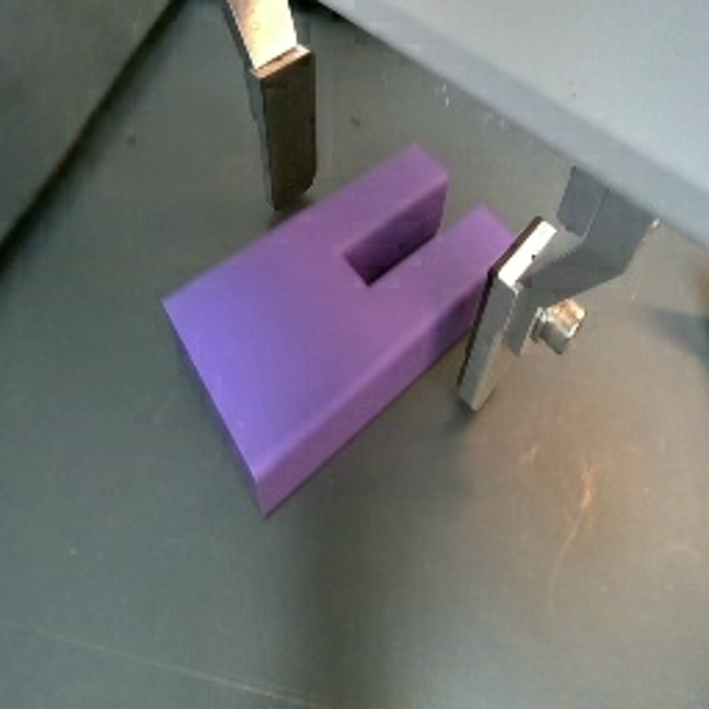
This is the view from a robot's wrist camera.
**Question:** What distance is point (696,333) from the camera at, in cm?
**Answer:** about 15.4cm

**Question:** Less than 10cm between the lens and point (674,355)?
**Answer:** no

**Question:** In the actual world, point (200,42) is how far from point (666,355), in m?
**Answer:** about 0.239m

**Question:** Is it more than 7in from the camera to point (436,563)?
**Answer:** no

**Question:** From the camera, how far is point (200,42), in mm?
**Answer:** about 228mm

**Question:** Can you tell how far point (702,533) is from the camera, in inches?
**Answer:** about 4.8in

